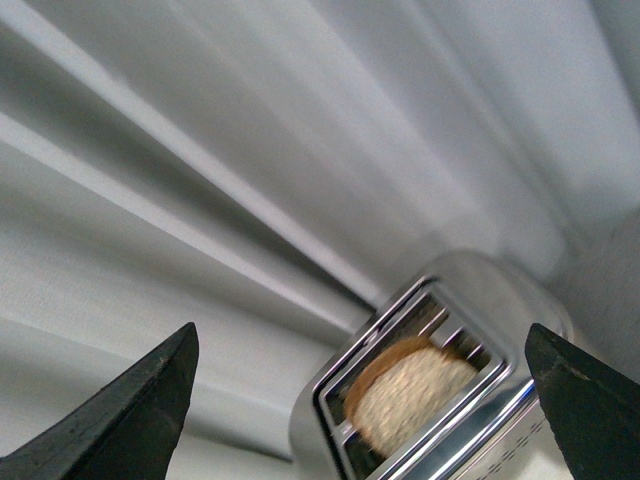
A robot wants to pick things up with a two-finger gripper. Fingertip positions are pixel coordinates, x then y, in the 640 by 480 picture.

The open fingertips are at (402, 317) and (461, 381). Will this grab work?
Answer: No

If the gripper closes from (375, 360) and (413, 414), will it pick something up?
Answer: Yes

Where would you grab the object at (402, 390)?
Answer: [[369, 355], [420, 425]]

